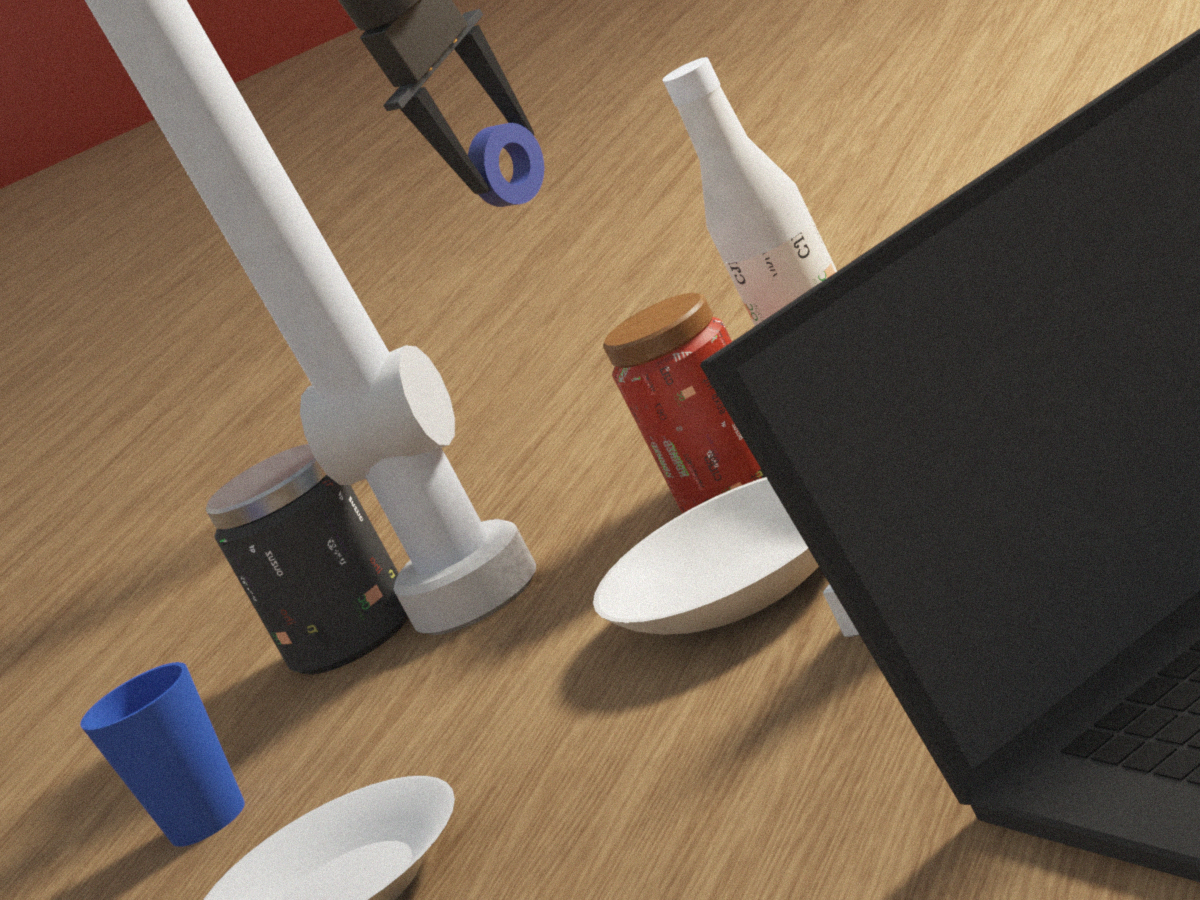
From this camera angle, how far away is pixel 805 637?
1.310 m

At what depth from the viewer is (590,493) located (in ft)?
5.558

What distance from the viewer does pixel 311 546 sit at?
158.3 cm

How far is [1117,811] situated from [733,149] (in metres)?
0.667

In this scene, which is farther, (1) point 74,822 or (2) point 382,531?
(2) point 382,531

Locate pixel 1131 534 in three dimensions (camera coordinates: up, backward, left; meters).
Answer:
(-0.035, -1.092, -0.223)

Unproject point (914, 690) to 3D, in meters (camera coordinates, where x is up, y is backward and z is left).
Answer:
(-0.097, -1.045, -0.126)

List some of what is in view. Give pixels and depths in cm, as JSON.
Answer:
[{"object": "jar", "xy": [307, 561], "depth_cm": 158.4}]

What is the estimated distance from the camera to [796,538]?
4.685 ft

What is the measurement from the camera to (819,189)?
7.071ft

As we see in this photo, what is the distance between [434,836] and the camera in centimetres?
124.5

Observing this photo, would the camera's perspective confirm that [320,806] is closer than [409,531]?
Yes

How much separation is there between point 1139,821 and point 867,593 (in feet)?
0.469

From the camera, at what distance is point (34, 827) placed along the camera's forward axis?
160.6cm

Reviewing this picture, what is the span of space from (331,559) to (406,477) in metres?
0.078

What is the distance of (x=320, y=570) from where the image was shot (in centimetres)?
158.7

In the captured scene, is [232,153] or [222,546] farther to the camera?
[222,546]

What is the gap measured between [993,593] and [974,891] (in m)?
0.127
